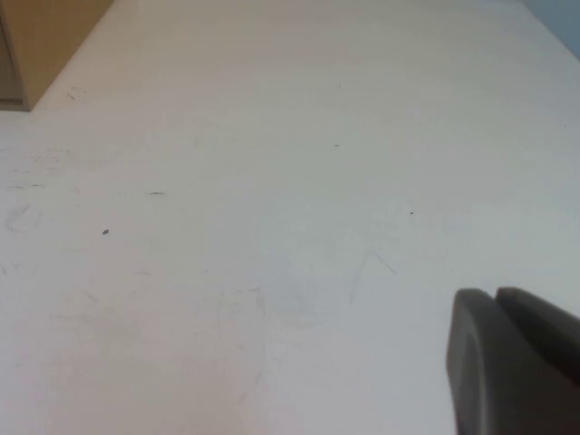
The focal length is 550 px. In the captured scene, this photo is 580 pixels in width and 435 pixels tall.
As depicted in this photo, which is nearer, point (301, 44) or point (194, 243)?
point (194, 243)

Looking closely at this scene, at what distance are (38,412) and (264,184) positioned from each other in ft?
0.63

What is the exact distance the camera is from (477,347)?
0.09 meters

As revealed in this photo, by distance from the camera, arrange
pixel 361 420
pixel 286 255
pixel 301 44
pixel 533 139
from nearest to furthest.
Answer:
pixel 361 420, pixel 286 255, pixel 533 139, pixel 301 44

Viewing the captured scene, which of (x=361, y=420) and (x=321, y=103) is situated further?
(x=321, y=103)

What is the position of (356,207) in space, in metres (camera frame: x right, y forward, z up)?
(0.047, 0.350, 0.010)

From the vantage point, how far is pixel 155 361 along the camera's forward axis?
255 mm

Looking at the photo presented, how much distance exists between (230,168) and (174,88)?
0.429 feet

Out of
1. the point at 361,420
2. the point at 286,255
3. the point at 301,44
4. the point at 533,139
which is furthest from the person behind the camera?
the point at 301,44

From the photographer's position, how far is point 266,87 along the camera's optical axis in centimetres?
47.6

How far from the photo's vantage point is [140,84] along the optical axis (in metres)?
0.47

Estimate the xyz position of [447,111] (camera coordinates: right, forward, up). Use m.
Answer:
(0.135, 0.452, 0.093)

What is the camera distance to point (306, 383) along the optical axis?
249 mm

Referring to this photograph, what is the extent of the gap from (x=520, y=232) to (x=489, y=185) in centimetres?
4.9

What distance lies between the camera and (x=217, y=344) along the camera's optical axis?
0.864ft

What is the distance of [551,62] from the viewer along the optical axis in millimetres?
533

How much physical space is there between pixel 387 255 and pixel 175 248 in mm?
122

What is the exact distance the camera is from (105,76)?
0.48 metres

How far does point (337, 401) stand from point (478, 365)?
17.4cm

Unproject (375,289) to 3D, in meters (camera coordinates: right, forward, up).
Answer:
(0.050, 0.295, -0.036)

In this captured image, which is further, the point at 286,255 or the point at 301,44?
the point at 301,44

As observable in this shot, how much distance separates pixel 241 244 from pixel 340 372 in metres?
0.10

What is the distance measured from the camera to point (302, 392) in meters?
0.24
